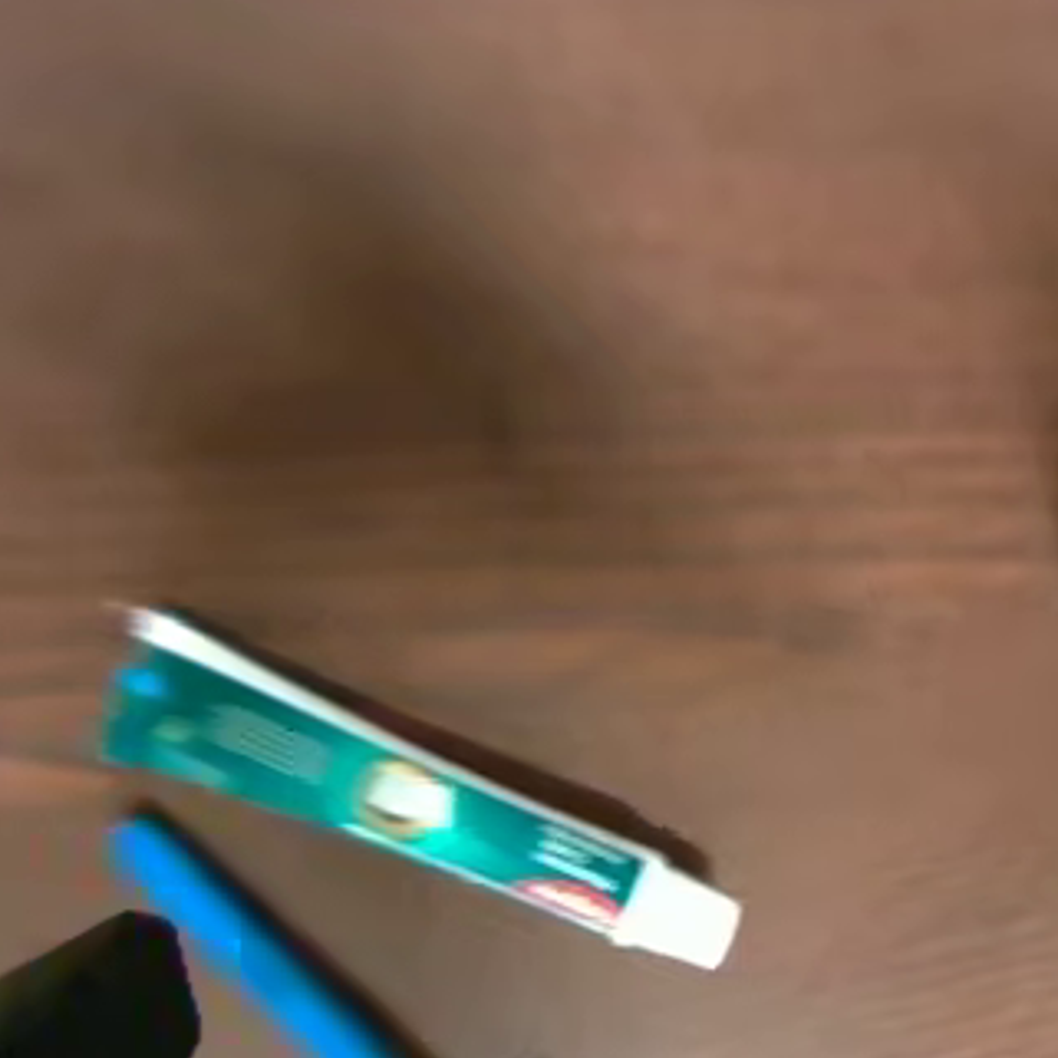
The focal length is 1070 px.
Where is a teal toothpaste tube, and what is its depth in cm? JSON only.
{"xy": [219, 726], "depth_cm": 22.7}
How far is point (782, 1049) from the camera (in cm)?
24.7
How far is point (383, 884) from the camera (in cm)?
23.7
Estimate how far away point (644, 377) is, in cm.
27.6
